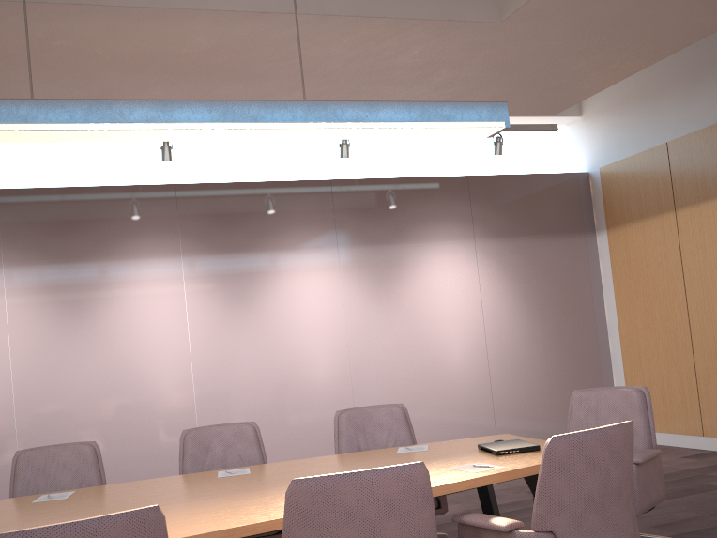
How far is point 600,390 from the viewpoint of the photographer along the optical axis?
4937mm

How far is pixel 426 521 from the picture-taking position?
2.74 meters

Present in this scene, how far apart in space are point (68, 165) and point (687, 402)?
21.1 ft

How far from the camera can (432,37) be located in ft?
16.2

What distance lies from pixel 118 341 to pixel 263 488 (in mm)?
4168

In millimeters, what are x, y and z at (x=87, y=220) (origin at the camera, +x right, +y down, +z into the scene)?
(-2455, -441, 7539)

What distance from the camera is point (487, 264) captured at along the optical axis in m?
8.93

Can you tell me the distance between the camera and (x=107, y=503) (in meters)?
3.74

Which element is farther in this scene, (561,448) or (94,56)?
(94,56)

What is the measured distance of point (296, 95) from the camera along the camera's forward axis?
5742mm

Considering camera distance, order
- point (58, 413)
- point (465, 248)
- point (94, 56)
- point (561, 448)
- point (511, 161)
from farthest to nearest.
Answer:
point (511, 161) > point (465, 248) > point (58, 413) > point (94, 56) > point (561, 448)

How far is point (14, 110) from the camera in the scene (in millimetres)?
3527

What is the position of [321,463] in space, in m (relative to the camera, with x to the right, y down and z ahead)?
(-0.20, 1.03, 4.37)

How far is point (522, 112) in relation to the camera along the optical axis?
22.4 feet

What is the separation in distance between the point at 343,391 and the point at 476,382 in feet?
4.87

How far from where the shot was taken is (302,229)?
8.25 meters

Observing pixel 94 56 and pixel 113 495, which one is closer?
pixel 113 495

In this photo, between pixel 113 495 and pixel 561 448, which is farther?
pixel 113 495

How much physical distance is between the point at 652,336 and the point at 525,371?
53.3 inches

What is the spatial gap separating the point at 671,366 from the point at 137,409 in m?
5.27

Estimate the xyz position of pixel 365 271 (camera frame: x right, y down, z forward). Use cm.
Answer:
(7, 3, 843)

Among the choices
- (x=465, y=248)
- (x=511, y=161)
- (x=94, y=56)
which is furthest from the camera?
(x=511, y=161)

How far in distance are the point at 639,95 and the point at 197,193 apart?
15.1 feet
